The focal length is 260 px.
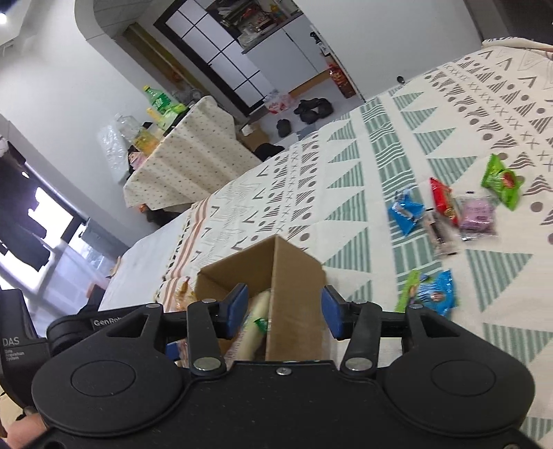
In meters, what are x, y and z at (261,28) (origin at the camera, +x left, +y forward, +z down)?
(0.231, 2.113, -2.082)

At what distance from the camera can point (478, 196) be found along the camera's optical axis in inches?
9.31

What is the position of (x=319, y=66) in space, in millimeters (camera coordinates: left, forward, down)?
(-360, 2230, -1615)

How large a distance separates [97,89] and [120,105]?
0.826 ft

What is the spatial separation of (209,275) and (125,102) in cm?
178.3

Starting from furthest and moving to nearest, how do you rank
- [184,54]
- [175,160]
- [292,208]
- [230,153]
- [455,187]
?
[184,54] > [230,153] > [175,160] > [292,208] > [455,187]

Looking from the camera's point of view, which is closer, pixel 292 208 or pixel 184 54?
pixel 292 208

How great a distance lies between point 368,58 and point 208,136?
1015mm

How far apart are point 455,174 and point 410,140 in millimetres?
122

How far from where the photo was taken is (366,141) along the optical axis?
46.3 cm

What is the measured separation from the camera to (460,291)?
0.198 m

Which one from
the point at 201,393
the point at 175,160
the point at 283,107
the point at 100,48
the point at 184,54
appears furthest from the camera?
the point at 184,54

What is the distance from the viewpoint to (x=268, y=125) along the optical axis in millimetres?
2413

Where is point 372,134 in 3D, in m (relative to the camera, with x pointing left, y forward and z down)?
(-0.173, 0.459, -0.179)

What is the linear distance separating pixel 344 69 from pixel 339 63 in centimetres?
5.8

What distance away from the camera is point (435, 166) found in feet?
1.013

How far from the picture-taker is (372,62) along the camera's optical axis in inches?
47.15

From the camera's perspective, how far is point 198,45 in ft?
8.238

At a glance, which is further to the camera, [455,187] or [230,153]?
[230,153]

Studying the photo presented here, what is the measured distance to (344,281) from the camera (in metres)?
0.304

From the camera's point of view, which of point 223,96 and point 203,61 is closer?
point 203,61

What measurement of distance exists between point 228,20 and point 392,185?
306.7 centimetres

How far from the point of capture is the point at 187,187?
3.021ft
